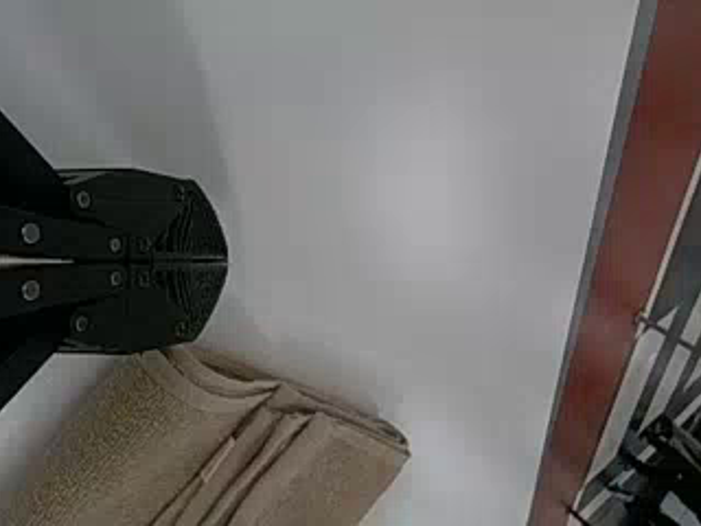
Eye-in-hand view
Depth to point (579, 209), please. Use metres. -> Around 0.402 m.
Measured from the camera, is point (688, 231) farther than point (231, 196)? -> Yes.
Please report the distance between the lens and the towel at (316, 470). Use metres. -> 0.313 m or so.
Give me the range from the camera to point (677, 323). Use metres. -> Approximately 3.776 m.
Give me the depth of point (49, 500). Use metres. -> About 0.230 m.
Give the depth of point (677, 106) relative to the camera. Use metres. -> The depth is 2.063 m.
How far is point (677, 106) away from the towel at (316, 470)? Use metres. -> That's roughly 2.483 m.
